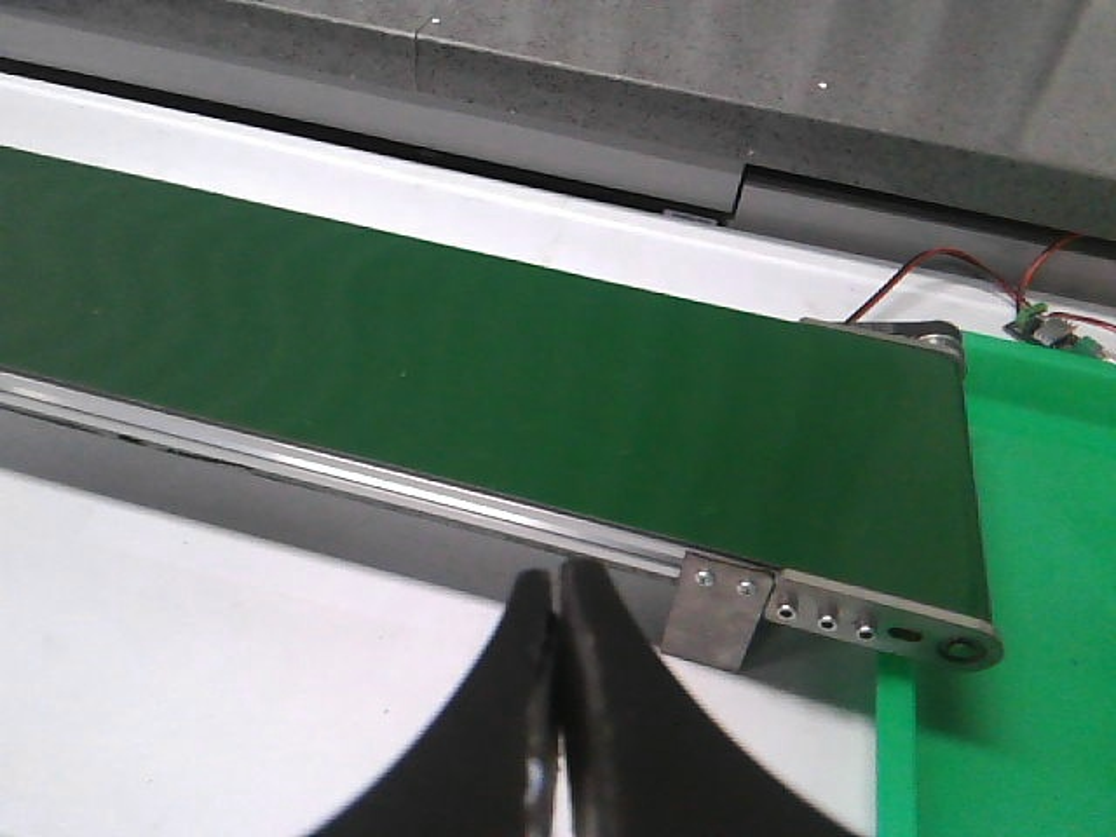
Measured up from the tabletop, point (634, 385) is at 7 centimetres.
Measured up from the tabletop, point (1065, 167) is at 9 centimetres.
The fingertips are 22 centimetres off the tabletop.
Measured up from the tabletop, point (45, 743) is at 0 centimetres.
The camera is 33 centimetres above the tabletop.
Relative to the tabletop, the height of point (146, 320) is 7 centimetres.
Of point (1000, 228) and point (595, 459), point (595, 459) is higher.
